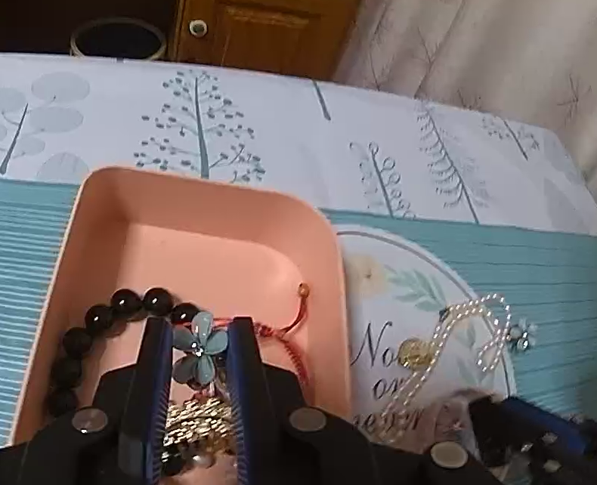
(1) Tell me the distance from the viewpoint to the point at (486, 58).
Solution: 61.0 centimeters.
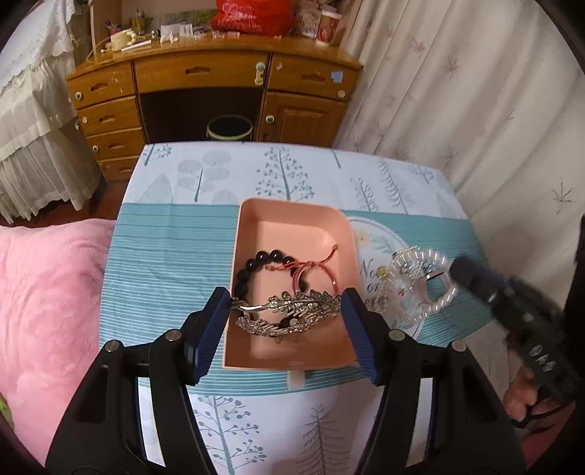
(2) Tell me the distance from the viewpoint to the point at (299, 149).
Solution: 38.5 centimeters.
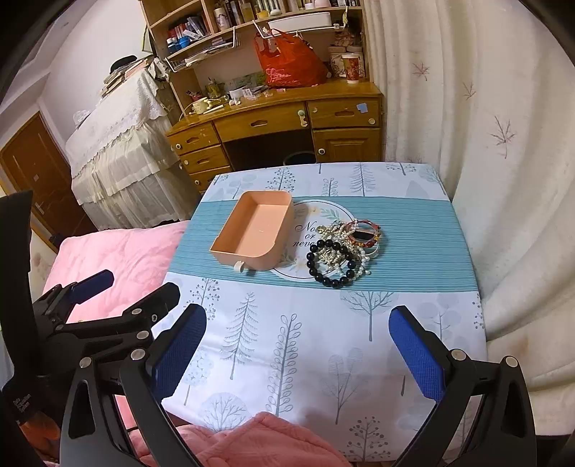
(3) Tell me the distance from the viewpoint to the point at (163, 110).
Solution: 114.7 centimeters.
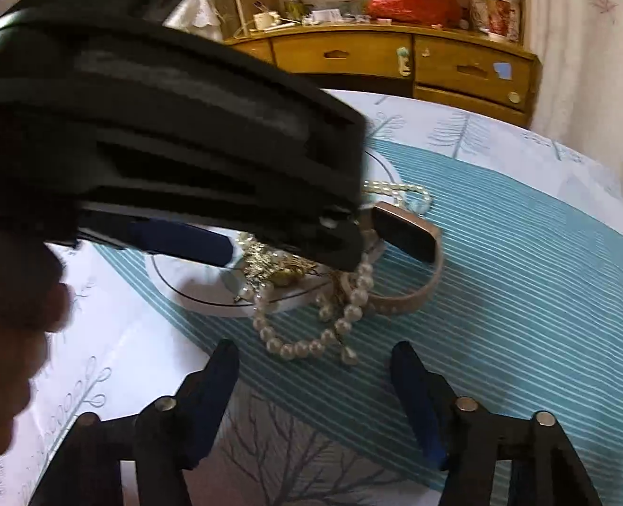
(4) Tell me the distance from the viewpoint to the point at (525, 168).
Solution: 23.0 centimeters.
